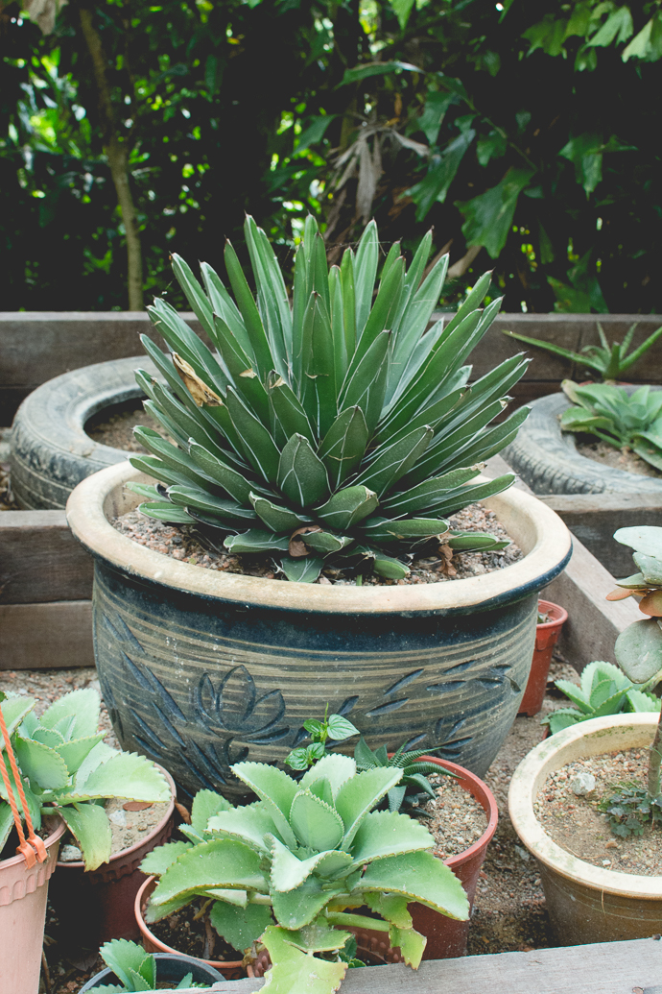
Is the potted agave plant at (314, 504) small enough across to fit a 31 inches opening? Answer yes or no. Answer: Yes
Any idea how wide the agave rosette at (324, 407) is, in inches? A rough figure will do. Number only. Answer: 15
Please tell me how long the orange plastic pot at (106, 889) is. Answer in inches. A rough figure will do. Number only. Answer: 7
